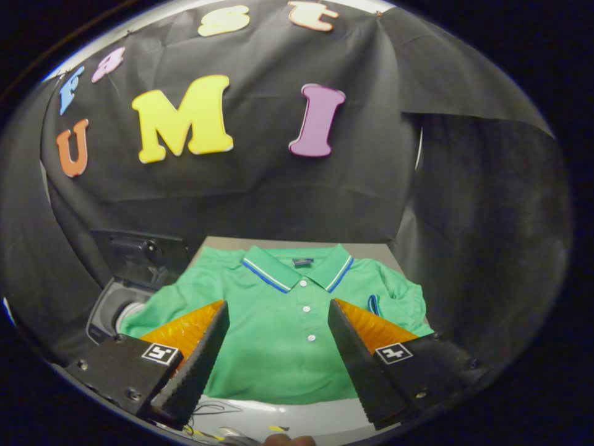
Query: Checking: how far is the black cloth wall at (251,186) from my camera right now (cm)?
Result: 64.3 centimeters
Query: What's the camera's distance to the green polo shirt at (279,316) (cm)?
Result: 20.5 centimeters
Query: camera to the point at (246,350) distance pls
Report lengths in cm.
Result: 16.2 centimeters
